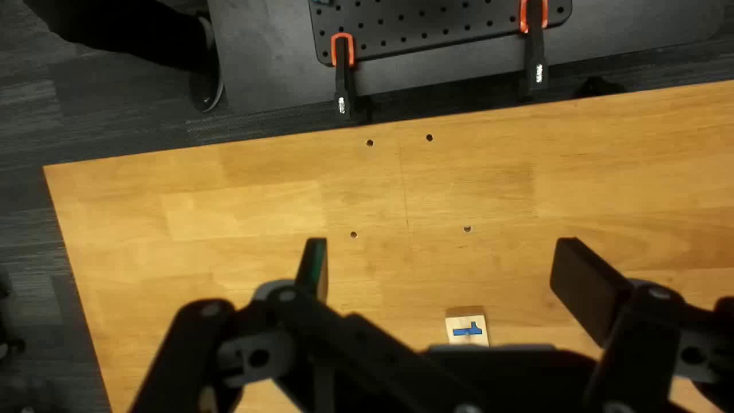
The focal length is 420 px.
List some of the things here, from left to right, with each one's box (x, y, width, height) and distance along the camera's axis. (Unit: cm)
1. black orange clamp: [331, 33, 26, 87]; 55.5 cm
2. wooden block: [445, 306, 44, 40]; 59.4 cm

